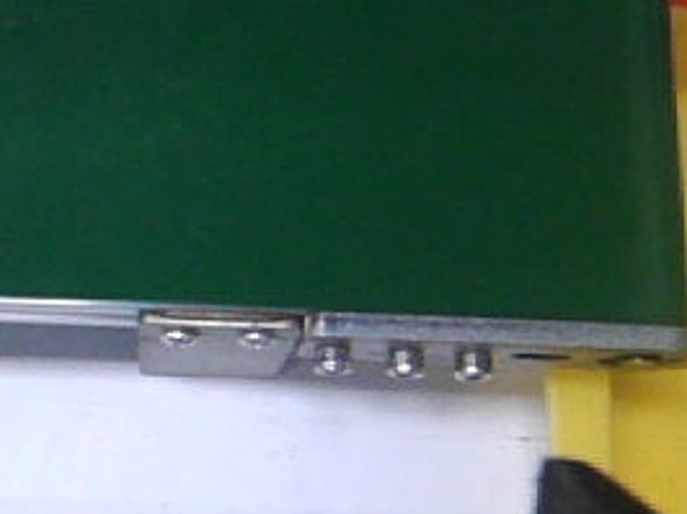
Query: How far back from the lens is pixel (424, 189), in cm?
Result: Its depth is about 26.2 cm.
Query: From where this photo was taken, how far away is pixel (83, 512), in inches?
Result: 11.9 in.
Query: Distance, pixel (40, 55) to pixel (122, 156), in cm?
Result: I'd say 2.8 cm.
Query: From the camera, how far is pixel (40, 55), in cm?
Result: Estimated at 25.5 cm.
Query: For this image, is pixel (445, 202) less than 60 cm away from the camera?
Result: yes
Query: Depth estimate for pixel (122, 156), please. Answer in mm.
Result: It's about 253 mm away.
